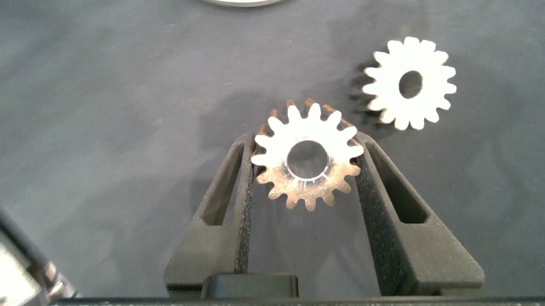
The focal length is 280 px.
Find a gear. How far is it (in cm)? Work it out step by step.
Location: (413, 58)
Endpoints: (409, 37), (409, 122)
Span in the image = 122 - 37 = 85 px
True span ≈ 4.6 cm
Distance = focal length · true span / span in the image = 280 · 4.6 / 85 = 15.2 cm
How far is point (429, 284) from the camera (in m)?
0.06
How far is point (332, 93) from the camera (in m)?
0.18
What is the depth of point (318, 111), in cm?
9.8
